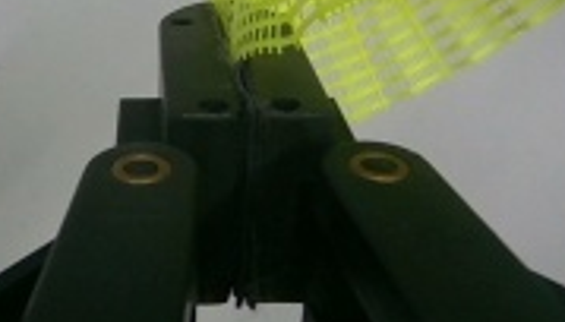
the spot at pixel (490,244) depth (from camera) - 72 mm
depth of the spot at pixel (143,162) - 82 mm
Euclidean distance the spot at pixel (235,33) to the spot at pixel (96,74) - 118 mm
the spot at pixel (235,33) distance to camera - 101 mm
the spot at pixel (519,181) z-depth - 239 mm
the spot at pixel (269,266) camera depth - 93 mm
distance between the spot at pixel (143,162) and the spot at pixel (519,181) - 182 mm
